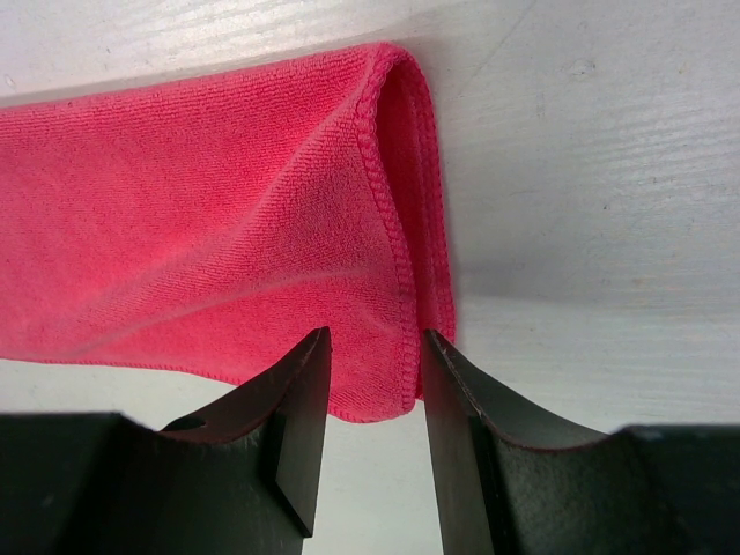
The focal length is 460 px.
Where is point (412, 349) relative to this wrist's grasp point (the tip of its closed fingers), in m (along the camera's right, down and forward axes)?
(0.014, 0.006, 0.022)

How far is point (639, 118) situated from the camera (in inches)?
4.67

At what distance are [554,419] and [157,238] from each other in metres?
0.174

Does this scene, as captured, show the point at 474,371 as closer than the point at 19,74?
Yes

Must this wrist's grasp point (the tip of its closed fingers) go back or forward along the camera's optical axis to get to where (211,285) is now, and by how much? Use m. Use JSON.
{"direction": "forward", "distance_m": 0.036}

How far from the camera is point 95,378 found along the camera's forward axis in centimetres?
28.0

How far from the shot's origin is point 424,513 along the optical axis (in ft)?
0.808

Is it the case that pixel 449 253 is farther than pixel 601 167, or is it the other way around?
pixel 449 253

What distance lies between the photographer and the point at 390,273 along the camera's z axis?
0.158 meters

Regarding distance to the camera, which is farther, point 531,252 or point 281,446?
point 531,252

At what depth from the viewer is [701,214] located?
126 mm

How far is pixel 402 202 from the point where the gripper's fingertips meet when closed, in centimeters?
4.6

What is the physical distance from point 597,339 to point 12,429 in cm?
16.1

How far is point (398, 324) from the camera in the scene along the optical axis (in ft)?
0.554

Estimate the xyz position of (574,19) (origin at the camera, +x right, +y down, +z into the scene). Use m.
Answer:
(0.048, -0.066, 0.112)

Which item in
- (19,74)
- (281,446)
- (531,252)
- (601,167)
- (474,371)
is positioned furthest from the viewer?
(19,74)

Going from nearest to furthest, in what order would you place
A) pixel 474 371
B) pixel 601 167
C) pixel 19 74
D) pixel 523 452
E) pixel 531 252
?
1. pixel 523 452
2. pixel 474 371
3. pixel 601 167
4. pixel 531 252
5. pixel 19 74

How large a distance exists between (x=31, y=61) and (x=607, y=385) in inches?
9.69

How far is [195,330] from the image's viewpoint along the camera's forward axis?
8.59 inches

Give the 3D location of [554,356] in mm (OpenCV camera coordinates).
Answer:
(64, 26, 166)

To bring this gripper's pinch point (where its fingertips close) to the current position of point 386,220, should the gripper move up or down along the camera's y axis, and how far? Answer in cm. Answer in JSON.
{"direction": "up", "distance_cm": 3.8}

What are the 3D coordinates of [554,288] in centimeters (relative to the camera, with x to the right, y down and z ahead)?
(5.9, 0.1, 15.2)

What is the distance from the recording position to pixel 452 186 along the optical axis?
0.474 feet

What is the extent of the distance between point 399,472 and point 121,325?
0.159m

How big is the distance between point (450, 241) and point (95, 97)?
139mm

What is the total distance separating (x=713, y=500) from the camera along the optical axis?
3.0cm
